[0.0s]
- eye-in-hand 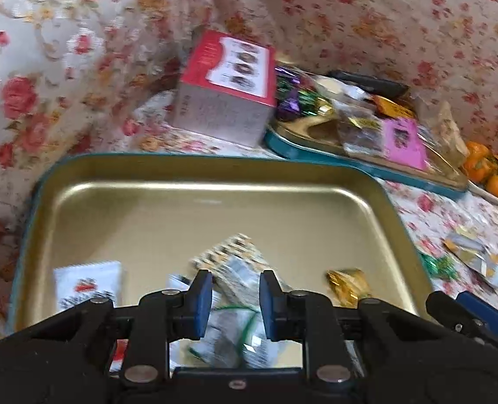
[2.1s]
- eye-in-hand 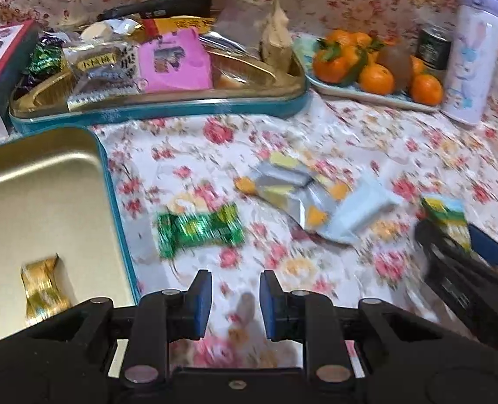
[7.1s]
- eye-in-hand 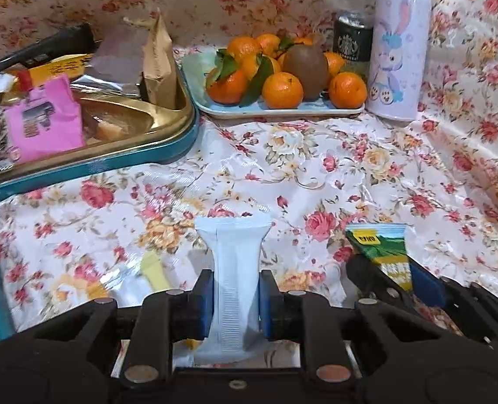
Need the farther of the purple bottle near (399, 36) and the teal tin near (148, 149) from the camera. The purple bottle lies farther out.
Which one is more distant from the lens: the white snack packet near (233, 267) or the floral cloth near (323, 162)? The floral cloth sits farther back.
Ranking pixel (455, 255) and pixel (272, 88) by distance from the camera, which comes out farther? Pixel (272, 88) sits farther back.
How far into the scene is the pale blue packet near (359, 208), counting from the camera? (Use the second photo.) That's 226 mm.
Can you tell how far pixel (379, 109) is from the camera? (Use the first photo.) 399 mm or so.
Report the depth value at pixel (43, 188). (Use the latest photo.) 222 mm.
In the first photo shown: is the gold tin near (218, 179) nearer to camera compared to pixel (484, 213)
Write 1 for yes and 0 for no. 1
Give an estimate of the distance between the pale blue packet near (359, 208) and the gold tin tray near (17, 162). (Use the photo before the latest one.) Best guess: 281 mm.
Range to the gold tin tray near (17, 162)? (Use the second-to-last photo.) Approximately 227 mm.
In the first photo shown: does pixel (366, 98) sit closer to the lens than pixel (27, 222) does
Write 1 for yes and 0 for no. 0
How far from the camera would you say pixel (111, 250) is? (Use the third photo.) It's about 214 mm away.
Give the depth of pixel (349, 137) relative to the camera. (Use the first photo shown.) Depth: 340 mm.
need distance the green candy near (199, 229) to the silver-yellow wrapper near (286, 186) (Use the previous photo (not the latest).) The distance is about 69 mm.
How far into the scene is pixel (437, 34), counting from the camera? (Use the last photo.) 311 mm, roughly.
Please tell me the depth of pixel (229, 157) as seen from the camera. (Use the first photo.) Estimated at 283 mm.
